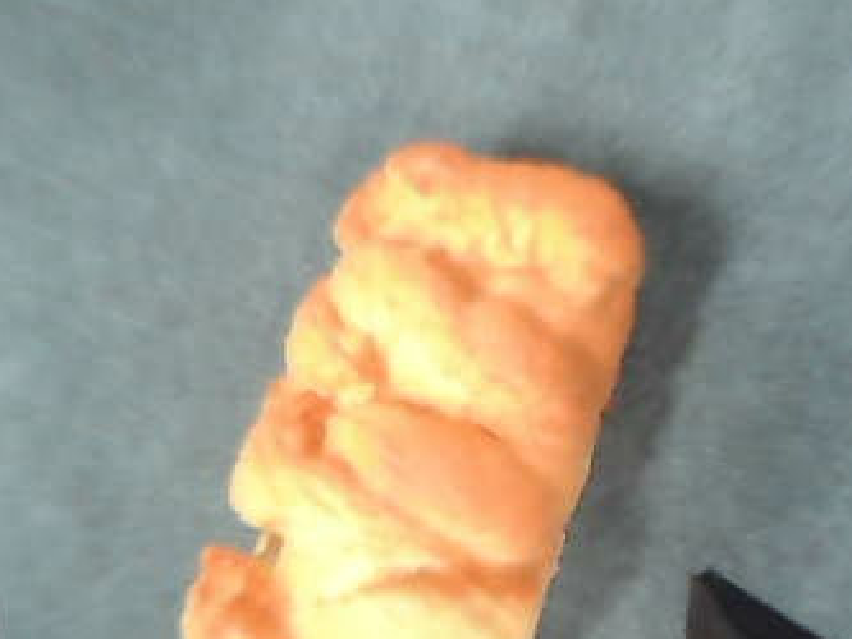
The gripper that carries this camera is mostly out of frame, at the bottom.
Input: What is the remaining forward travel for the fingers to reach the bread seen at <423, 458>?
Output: 2.5 inches.
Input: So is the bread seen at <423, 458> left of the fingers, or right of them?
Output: Right.
